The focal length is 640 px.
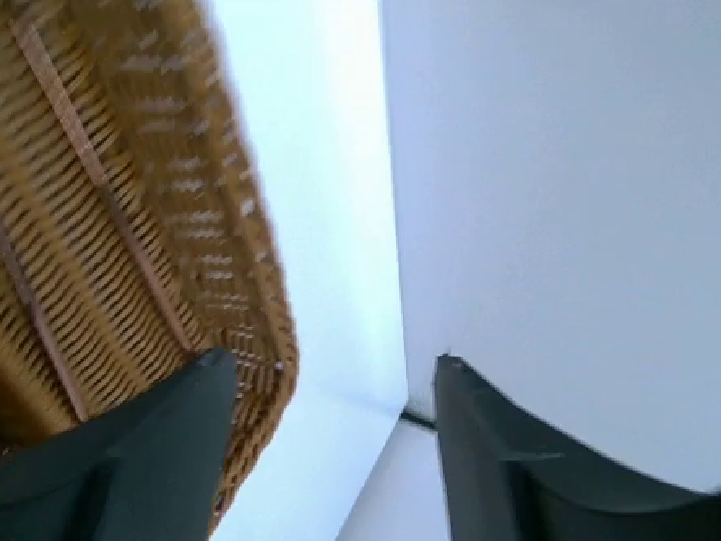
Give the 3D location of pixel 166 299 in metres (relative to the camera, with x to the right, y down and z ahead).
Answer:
(-0.099, 0.015, 0.323)

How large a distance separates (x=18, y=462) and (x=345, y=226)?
456 mm

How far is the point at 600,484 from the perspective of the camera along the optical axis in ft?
0.235

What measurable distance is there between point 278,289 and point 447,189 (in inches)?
11.46

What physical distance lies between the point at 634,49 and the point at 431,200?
22.6 cm

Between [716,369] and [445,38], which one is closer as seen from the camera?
[445,38]

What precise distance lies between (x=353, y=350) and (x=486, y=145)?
0.753 feet

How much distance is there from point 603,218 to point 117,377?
0.390 metres

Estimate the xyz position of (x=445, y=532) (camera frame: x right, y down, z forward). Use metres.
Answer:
(0.103, 0.316, 0.760)

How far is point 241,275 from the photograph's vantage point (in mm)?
307

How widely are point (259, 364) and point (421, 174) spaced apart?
0.296 metres

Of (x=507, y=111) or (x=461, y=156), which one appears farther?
(x=461, y=156)

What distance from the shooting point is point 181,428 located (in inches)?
4.25

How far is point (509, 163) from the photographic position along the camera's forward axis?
20.80 inches

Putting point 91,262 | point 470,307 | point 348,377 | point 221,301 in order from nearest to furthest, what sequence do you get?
point 91,262
point 221,301
point 348,377
point 470,307

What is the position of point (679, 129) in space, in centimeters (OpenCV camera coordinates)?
(21.8, -9.7, 43.9)

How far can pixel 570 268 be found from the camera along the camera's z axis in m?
0.574

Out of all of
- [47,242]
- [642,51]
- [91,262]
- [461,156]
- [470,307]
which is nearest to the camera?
[47,242]

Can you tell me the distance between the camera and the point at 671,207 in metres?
0.483

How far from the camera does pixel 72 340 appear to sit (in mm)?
283

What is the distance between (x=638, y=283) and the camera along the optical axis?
0.547 metres

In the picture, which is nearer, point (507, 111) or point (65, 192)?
point (65, 192)

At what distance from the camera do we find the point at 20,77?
22.9 cm
